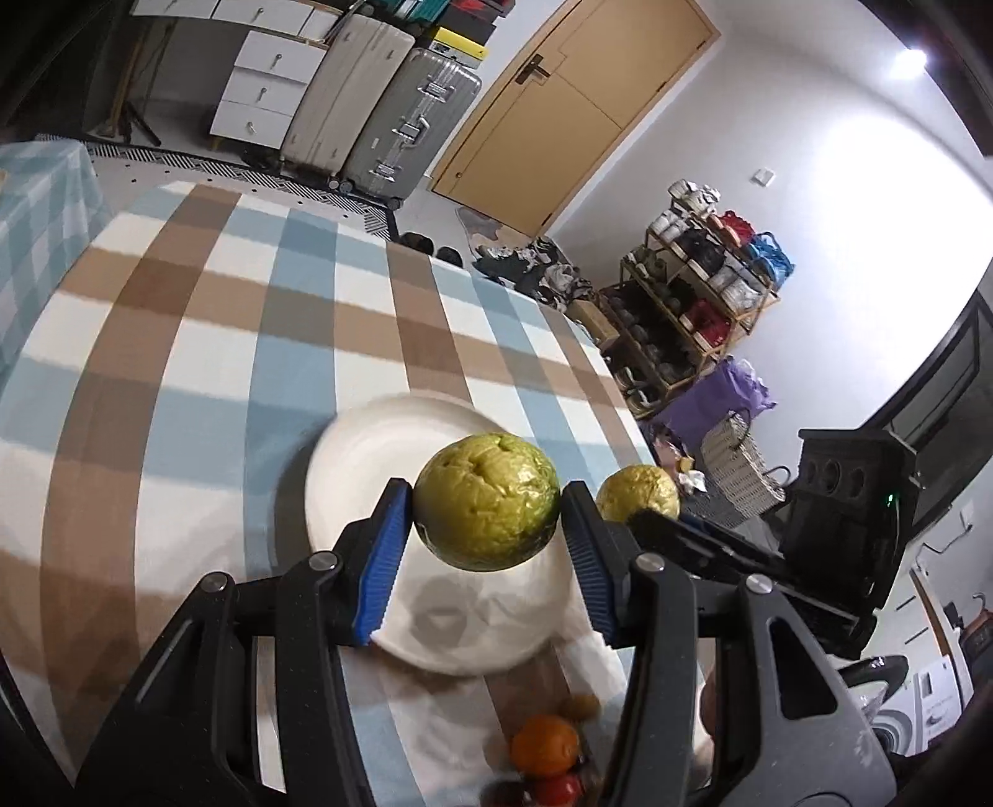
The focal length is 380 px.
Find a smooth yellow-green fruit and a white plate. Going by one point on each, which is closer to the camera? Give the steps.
Smooth yellow-green fruit: at (488, 491), depth ≈ 10.7 cm
White plate: at (450, 620), depth ≈ 20.3 cm
Compare the depths: 10.7 < 20.3
Closer: smooth yellow-green fruit
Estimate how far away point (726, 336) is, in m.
1.403
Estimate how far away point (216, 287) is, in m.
0.250
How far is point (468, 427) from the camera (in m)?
0.301
